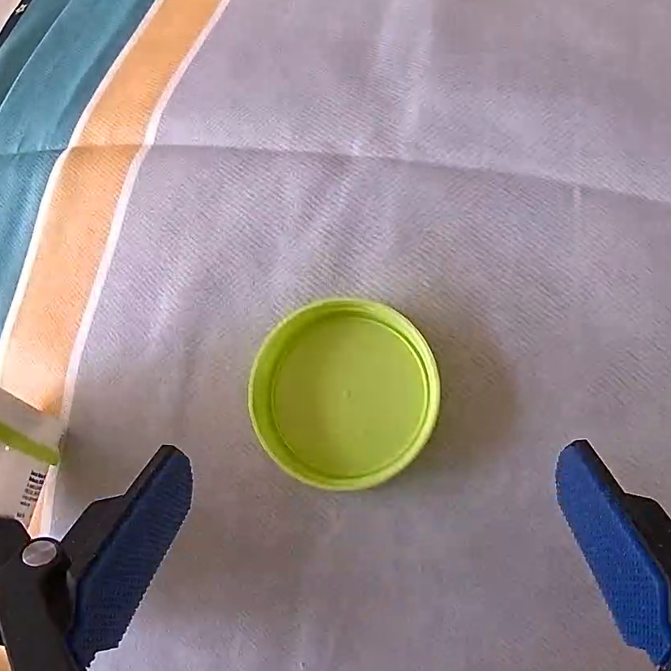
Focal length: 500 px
(1) Width across the lid, please. Roughly is fine.
Solution: 6 centimetres
(2) What's the depth to the lid? Roughly is fine.
Solution: 15 centimetres
